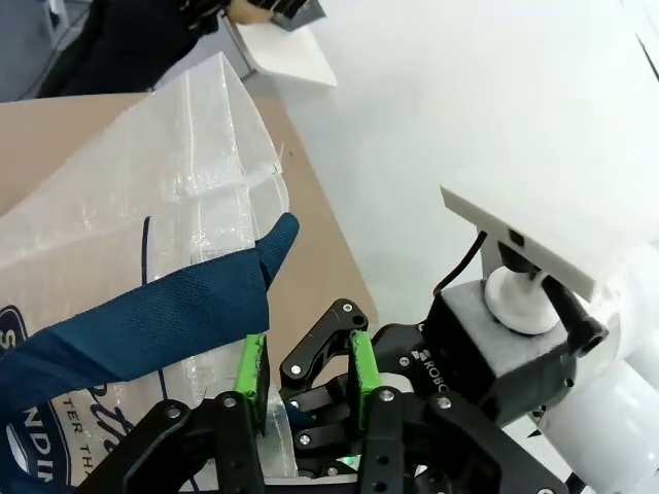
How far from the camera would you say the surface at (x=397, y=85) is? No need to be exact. Roughly 46 in.
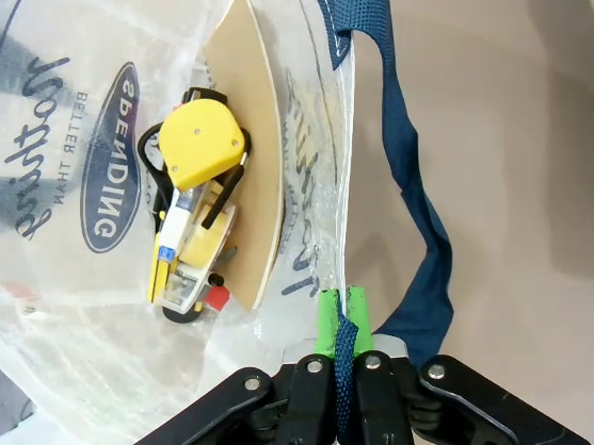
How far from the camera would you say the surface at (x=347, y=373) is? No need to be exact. Roughly 4 in.
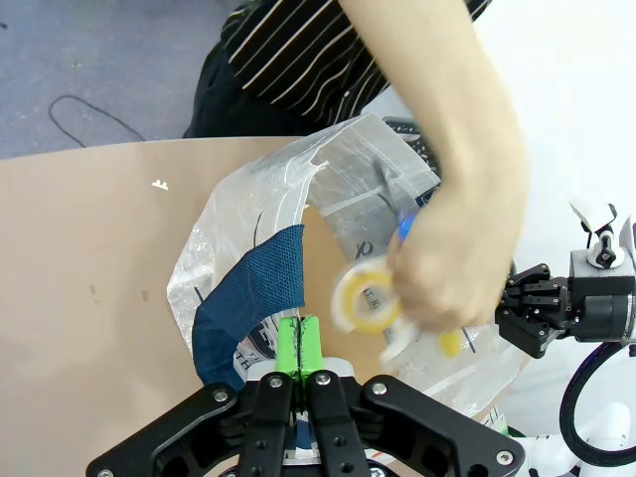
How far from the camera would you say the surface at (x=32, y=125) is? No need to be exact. Roughly 41 in.
